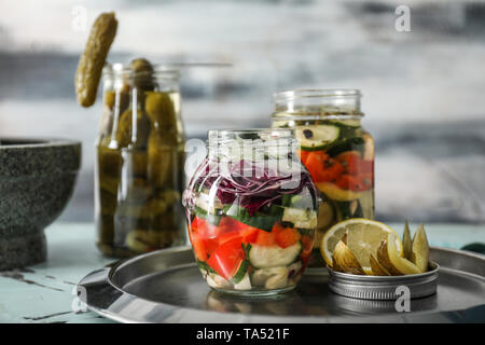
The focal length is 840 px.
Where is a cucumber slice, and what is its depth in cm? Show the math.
Pixel: (257, 218)
Edges: (223, 211), (280, 218)
Span in the image = sqrt((280 - 223)**2 + (218 - 211)**2) = 57 px
Physical span ~ 3.6 cm
Depth = focal length * physical span / span in the image = 840 * 3.6 / 57 = 53.1 cm
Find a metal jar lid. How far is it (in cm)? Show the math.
Pixel: (384, 285)
Edges: (329, 286), (437, 283)
Span in the image = sqrt((437 - 329)**2 + (286 - 283)**2) = 108 px
Physical span ~ 7.0 cm
Depth = focal length * physical span / span in the image = 840 * 7.0 / 108 = 54.4 cm
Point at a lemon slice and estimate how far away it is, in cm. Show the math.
Pixel: (358, 239)
Edges: (320, 243), (398, 236)
Span in the image = sqrt((398 - 320)**2 + (243 - 236)**2) = 78 px
Physical span ~ 5.5 cm
Depth = focal length * physical span / span in the image = 840 * 5.5 / 78 = 59.2 cm
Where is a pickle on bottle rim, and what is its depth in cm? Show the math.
Pixel: (94, 58)
Edges: (81, 105), (109, 12)
Span in the image = sqrt((109 - 81)**2 + (105 - 12)**2) = 97 px
Physical span ~ 7.8 cm
Depth = focal length * physical span / span in the image = 840 * 7.8 / 97 = 67.5 cm
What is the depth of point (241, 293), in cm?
54.7
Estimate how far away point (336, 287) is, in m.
0.56
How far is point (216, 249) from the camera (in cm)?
54.3
